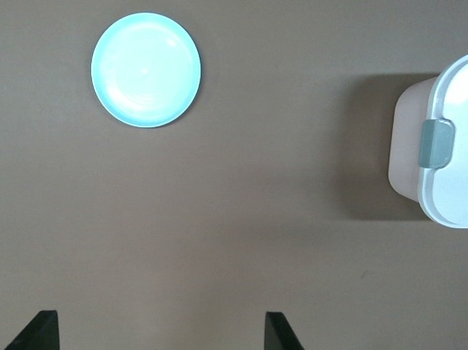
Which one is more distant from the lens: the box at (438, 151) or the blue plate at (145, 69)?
The blue plate sits farther back.
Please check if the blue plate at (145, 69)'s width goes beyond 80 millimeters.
yes
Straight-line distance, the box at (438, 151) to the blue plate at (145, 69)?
I'd say 46 centimeters.
